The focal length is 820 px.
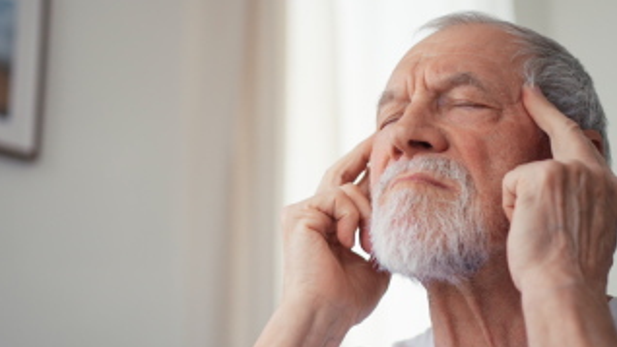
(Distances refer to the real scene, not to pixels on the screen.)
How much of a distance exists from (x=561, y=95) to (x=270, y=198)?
1.28 m

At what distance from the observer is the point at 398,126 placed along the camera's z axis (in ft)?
3.85

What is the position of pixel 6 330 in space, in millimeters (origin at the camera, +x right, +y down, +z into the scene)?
(-783, 408, 2116)

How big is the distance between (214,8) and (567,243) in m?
1.98

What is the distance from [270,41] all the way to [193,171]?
46cm

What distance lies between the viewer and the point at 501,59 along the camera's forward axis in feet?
4.03

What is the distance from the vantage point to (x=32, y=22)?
2.35m

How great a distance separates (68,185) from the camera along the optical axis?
7.66 feet

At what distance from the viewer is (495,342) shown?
107 cm

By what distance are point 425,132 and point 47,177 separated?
4.74ft

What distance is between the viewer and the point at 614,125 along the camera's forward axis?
252 centimetres

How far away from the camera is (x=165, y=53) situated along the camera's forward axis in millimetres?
2650

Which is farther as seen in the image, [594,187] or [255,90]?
[255,90]

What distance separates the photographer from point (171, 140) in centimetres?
259

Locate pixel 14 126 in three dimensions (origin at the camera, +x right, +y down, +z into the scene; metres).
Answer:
(-0.79, -0.12, 2.24)

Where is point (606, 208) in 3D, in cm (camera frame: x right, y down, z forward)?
(32, 4, 90)

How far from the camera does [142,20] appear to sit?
2619 millimetres

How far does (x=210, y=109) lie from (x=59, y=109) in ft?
1.48

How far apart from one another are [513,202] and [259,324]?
1.48 meters

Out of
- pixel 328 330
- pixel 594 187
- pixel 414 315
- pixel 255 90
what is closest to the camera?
pixel 594 187

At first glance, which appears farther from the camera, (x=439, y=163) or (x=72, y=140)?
(x=72, y=140)

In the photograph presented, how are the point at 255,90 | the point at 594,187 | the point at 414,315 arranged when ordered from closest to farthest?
the point at 594,187, the point at 414,315, the point at 255,90
